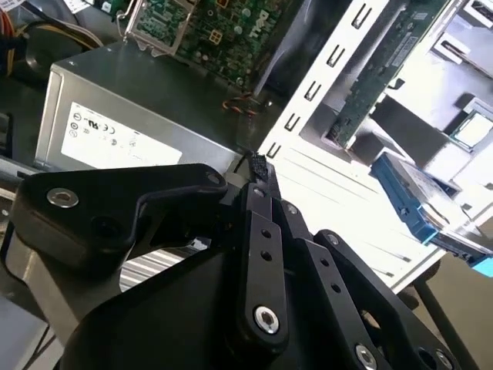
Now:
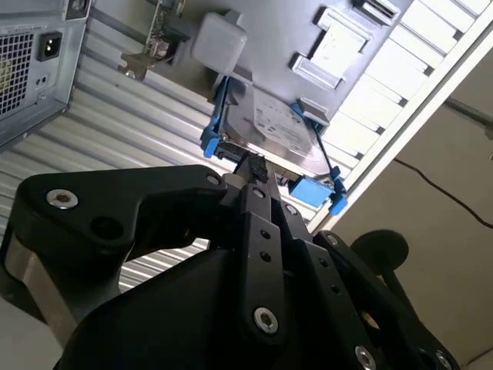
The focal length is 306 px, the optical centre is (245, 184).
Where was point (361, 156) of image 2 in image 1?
[470, 207]
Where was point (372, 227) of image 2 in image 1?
hidden
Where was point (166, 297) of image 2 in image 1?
on the gripper
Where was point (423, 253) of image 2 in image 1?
[453, 266]
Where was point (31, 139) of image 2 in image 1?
hidden
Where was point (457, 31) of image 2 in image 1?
out of view
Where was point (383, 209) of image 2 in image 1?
hidden
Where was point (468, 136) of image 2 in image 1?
out of view
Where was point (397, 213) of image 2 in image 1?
hidden
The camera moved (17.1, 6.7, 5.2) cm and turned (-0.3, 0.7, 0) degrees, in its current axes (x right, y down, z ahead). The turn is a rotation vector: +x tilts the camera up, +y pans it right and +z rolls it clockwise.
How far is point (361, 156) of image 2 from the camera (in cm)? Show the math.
Match in image 1: (470, 207)
Lens distortion: small
Corrected for the turn = (470, 207) rotated by (0.3, -0.7, 0) degrees = (464, 205)
Shift in x = 464 - 361 = 103 px
Pixels from centre = 464 - 245 = 219 px
Depth = (focal length × move right - pixels from centre × move ahead) / shift = (306 × 17.1 - 219 × 5.2) / 103 = (5232.6 - 1138.8) / 103 = 4093.8 / 103 = 39.7 cm
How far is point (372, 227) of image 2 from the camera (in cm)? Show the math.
Match in image 1: hidden, so can't triangulate
Depth by eye ≈ 151.7 cm
